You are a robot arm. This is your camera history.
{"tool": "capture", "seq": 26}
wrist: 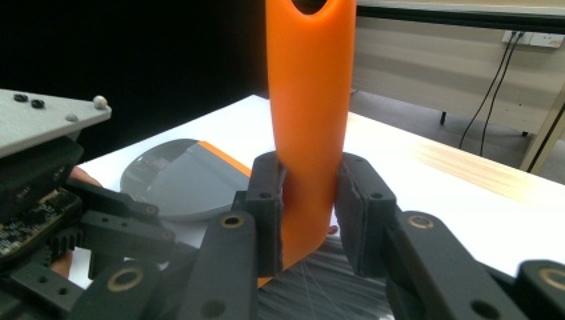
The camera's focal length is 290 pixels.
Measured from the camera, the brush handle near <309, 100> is 8.3 cm away.
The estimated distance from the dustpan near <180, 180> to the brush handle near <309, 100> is 33.9 cm.
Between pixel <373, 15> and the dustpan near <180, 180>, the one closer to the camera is the dustpan near <180, 180>.
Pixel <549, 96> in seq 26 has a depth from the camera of 108.5 cm.
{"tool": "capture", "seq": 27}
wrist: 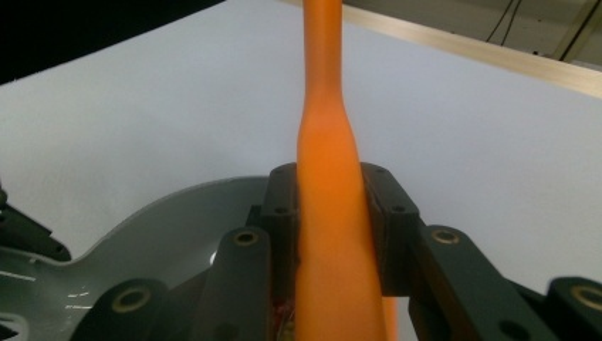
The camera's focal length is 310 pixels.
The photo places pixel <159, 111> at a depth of 28.5 cm.
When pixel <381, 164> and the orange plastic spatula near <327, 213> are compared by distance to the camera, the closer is the orange plastic spatula near <327, 213>.
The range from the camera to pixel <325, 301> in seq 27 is 7.3 cm.
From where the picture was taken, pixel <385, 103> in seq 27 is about 28.2 cm away.
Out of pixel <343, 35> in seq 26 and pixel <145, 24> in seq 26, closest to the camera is pixel <343, 35> in seq 26.
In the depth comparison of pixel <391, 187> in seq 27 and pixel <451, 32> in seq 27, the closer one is pixel <391, 187> in seq 27.
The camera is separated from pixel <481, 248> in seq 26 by 27.4 cm.
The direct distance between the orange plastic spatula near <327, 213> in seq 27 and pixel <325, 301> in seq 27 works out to 2.5 cm.
